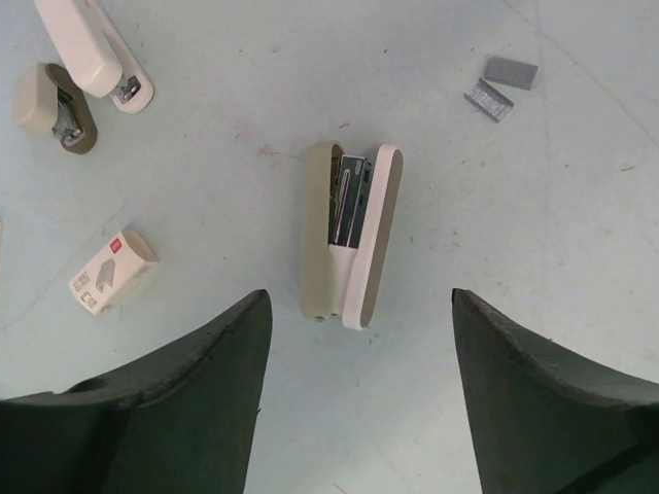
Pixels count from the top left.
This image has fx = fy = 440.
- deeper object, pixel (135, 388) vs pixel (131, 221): pixel (131, 221)
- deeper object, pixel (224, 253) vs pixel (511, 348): pixel (224, 253)
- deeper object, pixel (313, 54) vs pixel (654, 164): pixel (313, 54)
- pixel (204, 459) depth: 0.090 m
